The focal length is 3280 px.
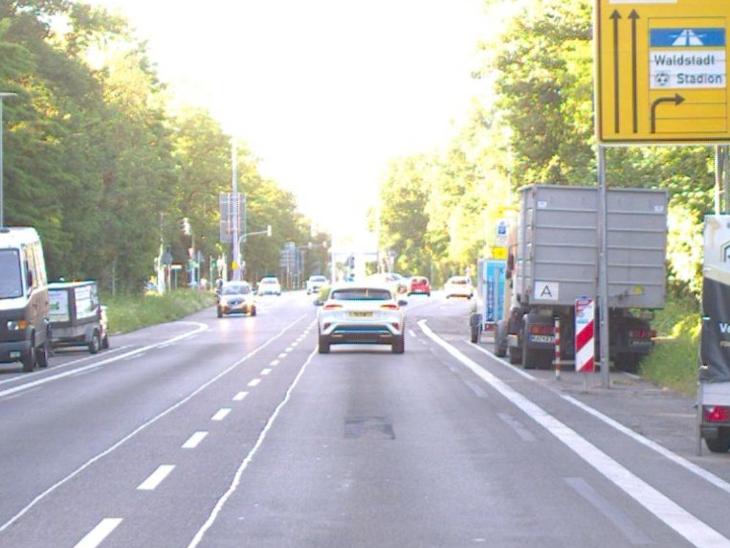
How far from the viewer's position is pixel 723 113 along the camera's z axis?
47048 mm

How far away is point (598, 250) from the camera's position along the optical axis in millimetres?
56134

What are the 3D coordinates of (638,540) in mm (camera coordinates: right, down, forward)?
(1660, 1607, 19845)

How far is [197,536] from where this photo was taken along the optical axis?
780 inches

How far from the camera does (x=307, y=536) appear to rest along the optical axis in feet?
64.8

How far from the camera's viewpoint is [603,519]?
70.9 feet

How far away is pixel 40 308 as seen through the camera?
198ft

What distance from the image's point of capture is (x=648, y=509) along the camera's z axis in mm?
22629

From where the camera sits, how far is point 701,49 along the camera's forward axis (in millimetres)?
47044

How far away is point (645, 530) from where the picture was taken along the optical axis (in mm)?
20561
